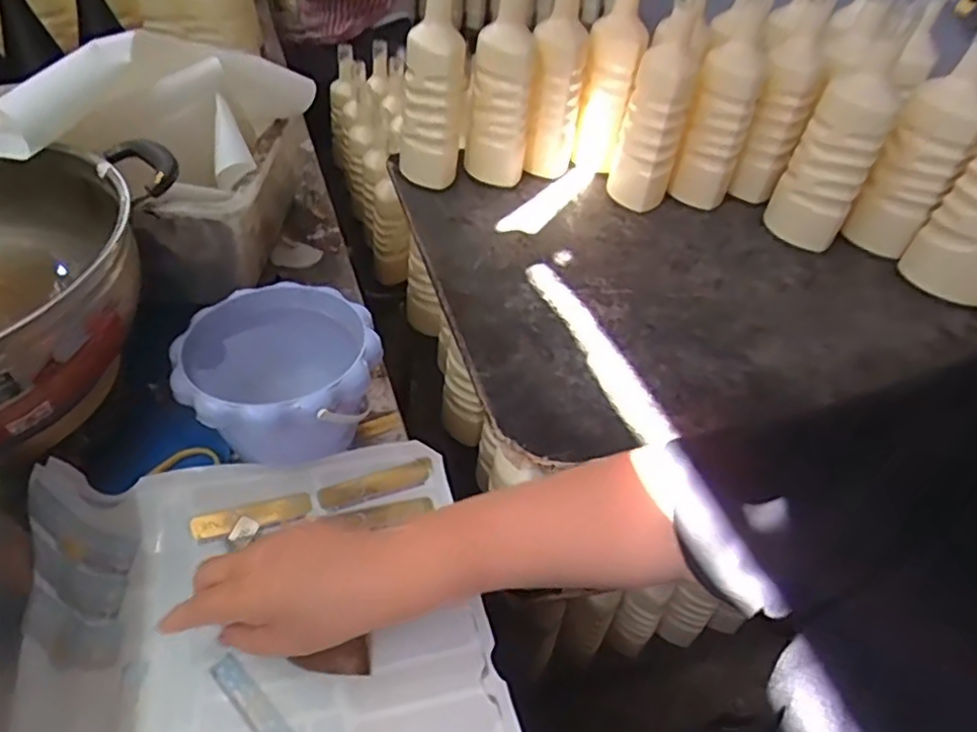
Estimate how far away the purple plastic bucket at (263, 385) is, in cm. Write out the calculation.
Edge pixels: (169, 359), (381, 359)
Real size ≈ 17.7 cm
Size in pixels = 381 − 169 = 212 px
Focal length ≈ 630 px
Distance from the camera = focal length × real size / size in pixels = 630 × 17.7 / 212 = 52.6 cm
